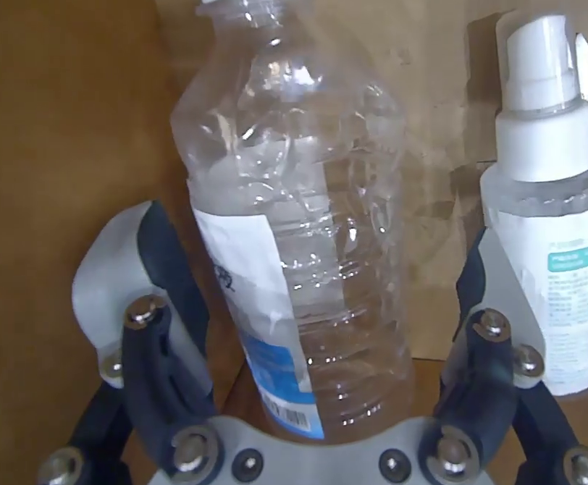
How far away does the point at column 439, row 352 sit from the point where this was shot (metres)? 0.179 m
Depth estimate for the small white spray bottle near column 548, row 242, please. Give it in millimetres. 93 mm
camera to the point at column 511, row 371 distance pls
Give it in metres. 0.075 m
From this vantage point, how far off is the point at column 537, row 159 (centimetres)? 8.7 cm
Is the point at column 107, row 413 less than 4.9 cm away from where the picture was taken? No
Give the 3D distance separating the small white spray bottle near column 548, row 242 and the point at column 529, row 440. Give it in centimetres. 5.3 cm
